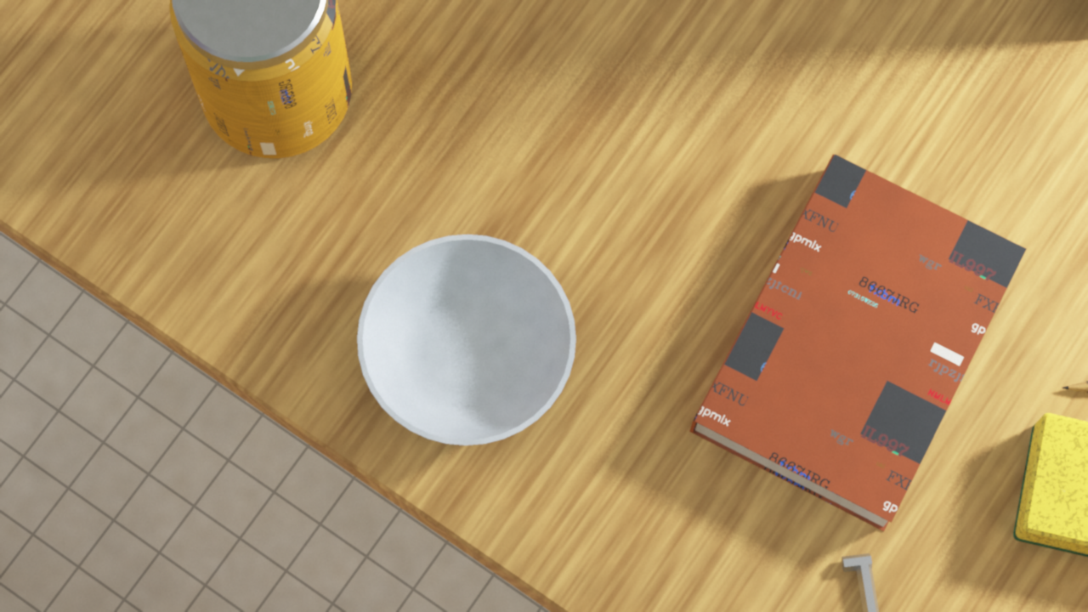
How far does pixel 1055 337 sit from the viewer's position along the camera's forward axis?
131.7 cm

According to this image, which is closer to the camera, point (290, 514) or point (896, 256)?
point (896, 256)

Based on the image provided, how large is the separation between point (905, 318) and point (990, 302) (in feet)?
0.162

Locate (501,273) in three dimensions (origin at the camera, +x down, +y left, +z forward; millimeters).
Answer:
(-19, 24, 1309)

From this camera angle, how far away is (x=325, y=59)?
1247mm

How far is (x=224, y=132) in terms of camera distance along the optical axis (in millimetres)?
1318

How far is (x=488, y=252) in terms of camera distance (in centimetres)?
130.3

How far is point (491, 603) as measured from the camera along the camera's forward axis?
1.905m

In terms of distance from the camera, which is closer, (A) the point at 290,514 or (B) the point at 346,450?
(B) the point at 346,450

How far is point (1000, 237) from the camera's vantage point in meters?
1.304

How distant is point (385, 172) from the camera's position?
134.1 centimetres

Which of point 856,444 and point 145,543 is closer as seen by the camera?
point 856,444

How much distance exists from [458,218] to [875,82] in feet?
0.854

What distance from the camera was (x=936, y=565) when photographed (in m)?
1.280

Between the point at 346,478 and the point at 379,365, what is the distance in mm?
658

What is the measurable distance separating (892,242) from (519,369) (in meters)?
0.223

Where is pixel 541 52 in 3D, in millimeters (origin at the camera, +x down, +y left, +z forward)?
(-150, 1, 1363)

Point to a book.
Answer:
(858,342)
